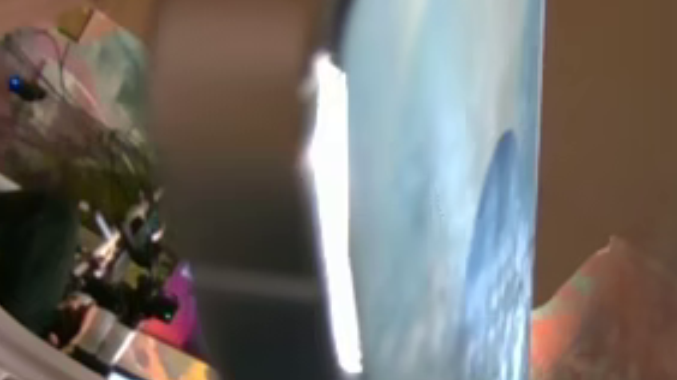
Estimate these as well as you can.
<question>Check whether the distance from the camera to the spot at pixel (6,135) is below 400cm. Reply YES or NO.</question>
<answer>YES</answer>
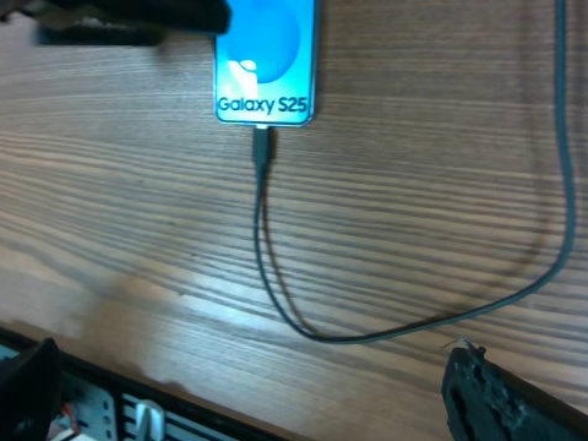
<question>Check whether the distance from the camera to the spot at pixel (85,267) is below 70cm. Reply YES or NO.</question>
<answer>YES</answer>
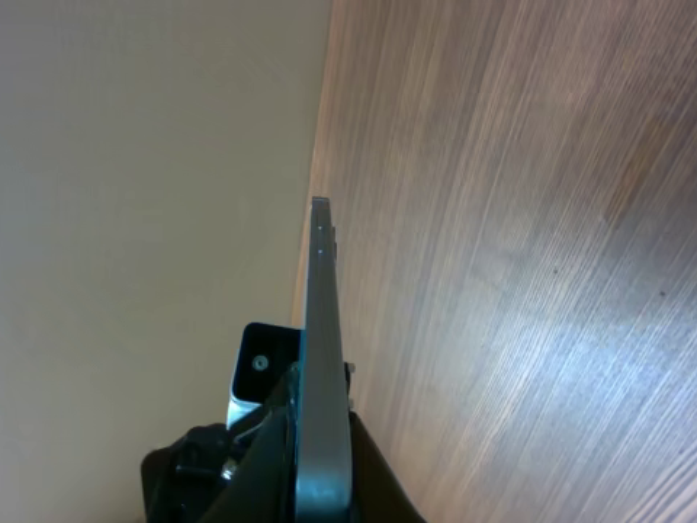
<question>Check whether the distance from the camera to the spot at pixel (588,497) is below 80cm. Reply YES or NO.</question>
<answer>YES</answer>
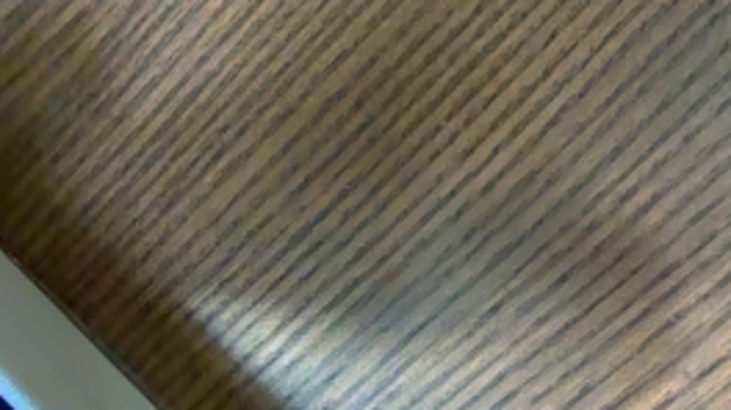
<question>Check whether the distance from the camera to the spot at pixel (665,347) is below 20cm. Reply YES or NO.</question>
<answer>YES</answer>
